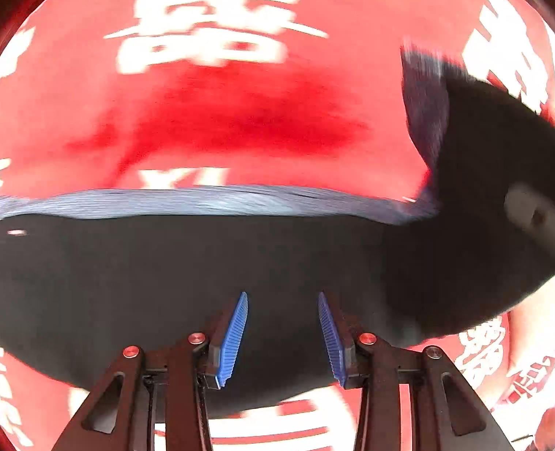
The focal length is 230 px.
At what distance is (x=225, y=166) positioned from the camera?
0.232 metres

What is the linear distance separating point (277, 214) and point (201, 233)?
7.0 centimetres

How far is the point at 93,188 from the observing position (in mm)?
188

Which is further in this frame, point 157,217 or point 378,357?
point 157,217

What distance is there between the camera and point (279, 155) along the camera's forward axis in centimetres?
24.8

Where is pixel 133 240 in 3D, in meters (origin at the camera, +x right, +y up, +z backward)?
(-0.127, -0.011, -0.170)

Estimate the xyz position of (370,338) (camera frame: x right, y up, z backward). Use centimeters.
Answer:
(3.4, -4.1, -7.0)

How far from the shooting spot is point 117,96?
0.152 metres

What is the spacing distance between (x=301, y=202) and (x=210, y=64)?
0.510 ft

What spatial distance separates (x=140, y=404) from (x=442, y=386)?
0.094m

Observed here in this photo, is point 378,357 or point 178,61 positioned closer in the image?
point 378,357

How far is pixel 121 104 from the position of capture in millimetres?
161

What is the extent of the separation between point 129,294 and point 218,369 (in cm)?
13.6

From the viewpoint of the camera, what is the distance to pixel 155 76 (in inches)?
5.90

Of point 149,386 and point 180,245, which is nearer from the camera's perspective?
point 149,386

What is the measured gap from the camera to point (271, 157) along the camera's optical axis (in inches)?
9.70

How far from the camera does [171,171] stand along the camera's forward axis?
0.725ft

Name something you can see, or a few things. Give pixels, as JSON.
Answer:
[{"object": "pants", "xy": [482, 152]}, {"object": "grey-blue ribbed band", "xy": [208, 202]}]
